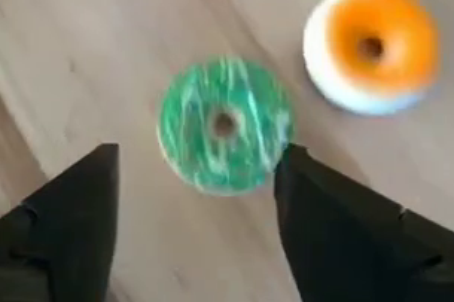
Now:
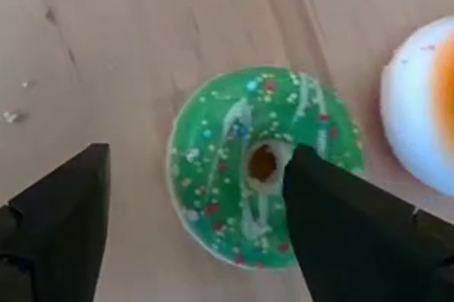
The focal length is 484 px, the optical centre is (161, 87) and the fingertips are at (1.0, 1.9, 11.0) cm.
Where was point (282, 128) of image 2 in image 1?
[223, 100]
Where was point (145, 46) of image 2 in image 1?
[133, 71]
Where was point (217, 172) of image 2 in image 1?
[184, 137]
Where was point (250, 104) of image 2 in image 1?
[197, 89]
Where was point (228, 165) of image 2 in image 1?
[191, 131]
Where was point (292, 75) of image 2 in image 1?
[222, 62]
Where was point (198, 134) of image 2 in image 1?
[169, 117]
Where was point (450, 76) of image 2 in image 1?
[338, 32]
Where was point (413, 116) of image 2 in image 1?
[323, 65]
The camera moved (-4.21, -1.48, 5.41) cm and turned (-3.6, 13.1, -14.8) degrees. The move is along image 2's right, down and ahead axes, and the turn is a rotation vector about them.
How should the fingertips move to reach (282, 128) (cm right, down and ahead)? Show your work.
Same point in image 1: (223, 100)
Lens distortion: small
Without the rotation = (223, 100) rotated by (3.6, -13.1, 14.8) degrees = (112, 71)
Disparity in x = 112 - 282 = -170 px
Pixels from centre = 112 - 161 = -49 px
Depth = (focal length * move right - pixels from centre * move ahead) / disparity = (484 * (-4.21) - (-49) * 5.41) / (-170) = (-2037.64 - (-265.09)) / (-170) = -1772.55 / (-170) = 10.4 cm
Right of the camera = (x - centre x) * depth / focal length = (282 - 161) * 10.4 / 484 = 2.6 cm
Down from the camera = (y - centre y) * depth / focal length = (128 - 87) * 10.4 / 484 = 0.9 cm
Offset = (right, down, depth) - fingertips = (2.6, 0.9, 10.4) - (1.0, 1.9, 11.0) = (1.6, -1.0, -0.6) cm
Between the fingers? maybe
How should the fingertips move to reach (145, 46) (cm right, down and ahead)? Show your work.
Same point in image 1: (133, 71)
Lens distortion: small
Without the rotation = (133, 71) rotated by (3.6, -13.1, 14.8) degrees = (29, 18)
Disparity in x = 29 - 145 = -116 px
Pixels from centre = 29 - 161 = -132 px
Depth = (focal length * move right - pixels from centre * move ahead) / disparity = (484 * (-4.21) - (-132) * 5.41) / (-116) = (-2037.64 - (-714.12)) / (-116) = -1323.52 / (-116) = 11.4 cm
Right of the camera = (x - centre x) * depth / focal length = (145 - 161) * 11.4 / 484 = -0.4 cm
Down from the camera = (y - centre y) * depth / focal length = (46 - 87) * 11.4 / 484 = -1.0 cm
Offset = (right, down, depth) - fingertips = (-0.4, -1.0, 11.4) - (1.0, 1.9, 11.0) = (-1.4, -2.9, 0.4) cm
Between the fingers? no
